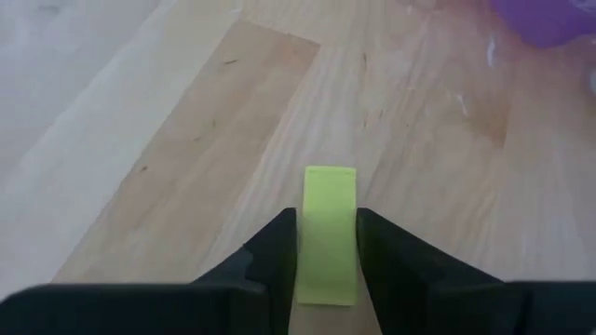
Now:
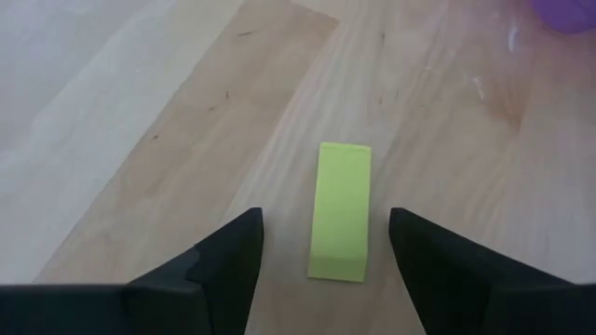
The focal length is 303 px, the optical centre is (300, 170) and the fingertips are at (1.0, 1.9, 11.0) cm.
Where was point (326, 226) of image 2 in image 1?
[313, 251]
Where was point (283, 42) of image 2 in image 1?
[267, 69]
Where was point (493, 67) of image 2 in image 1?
[474, 83]
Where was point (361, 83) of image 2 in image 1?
[345, 105]
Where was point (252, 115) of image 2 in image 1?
[239, 143]
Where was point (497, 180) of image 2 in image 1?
[484, 194]
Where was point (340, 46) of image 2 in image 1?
[323, 70]
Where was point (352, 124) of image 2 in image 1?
[338, 147]
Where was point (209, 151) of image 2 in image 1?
[197, 181]
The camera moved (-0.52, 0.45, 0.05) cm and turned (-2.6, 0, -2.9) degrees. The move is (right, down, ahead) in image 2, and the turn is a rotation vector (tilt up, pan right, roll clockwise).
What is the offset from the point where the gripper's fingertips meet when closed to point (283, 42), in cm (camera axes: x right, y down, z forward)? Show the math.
Match in image 1: (267, 69)
Lens distortion: small
With the camera's turn undone = (267, 69) rotated by (2.6, 0, 2.9) degrees = (272, 52)
Shift in x = 272 - 283 = -11 px
Pixels from centre = 272 - 300 = -28 px
Depth = (focal length * move right - pixels from centre * move ahead) / shift = (303 * (-0.52) - (-28) * 0.05) / (-11) = (-157.56 - (-1.4)) / (-11) = -156.16 / (-11) = 14.2 cm
Right of the camera = (x - centre x) * depth / focal length = (283 - 300) * 14.2 / 303 = -0.8 cm
Down from the camera = (y - centre y) * depth / focal length = (42 - 170) * 14.2 / 303 = -6.0 cm
From the fingertips = (right, down, depth) - fingertips = (-0.8, -6.0, 14.2) - (1.0, 1.9, 11.0) = (-1.8, -7.9, 3.2) cm
Is that point where the fingertips would close? no
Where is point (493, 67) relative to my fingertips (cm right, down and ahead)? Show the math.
Match in image 1: (474, 83)
Lens distortion: small
With the camera's turn undone = (474, 83) rotated by (2.6, 0, 2.9) degrees = (481, 77)
Shift in x = 481 - 493 = -12 px
Pixels from centre = 481 - 300 = 181 px
Depth = (focal length * move right - pixels from centre * move ahead) / shift = (303 * (-0.52) - 181 * 0.05) / (-12) = (-157.56 - 9.05) / (-12) = -166.61 / (-12) = 13.9 cm
Right of the camera: about 9.0 cm
Down from the camera: about -4.8 cm
From the fingertips = (right, down, depth) - fingertips = (9.0, -4.8, 13.9) - (1.0, 1.9, 11.0) = (8.0, -6.7, 2.9) cm
Is that point where the fingertips would close? no
